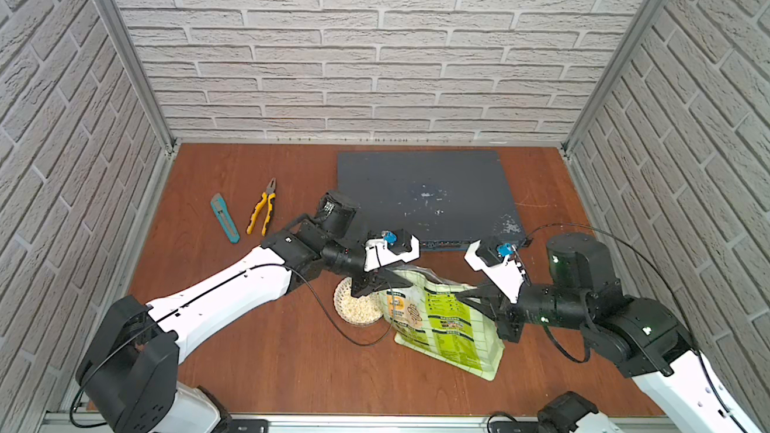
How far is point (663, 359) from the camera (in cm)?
45.3
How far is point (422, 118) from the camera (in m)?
1.210
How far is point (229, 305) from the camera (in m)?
0.502
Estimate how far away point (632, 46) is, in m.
0.988
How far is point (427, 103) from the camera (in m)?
1.168
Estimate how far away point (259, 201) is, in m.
1.078
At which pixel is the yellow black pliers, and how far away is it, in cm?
(268, 196), 109.2 cm
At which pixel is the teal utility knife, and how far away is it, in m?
(218, 202), 1.084 m
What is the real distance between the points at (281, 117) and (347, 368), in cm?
69.2
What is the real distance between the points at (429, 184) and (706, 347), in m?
0.631
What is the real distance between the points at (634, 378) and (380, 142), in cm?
89.0
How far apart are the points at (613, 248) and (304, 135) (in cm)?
88.2
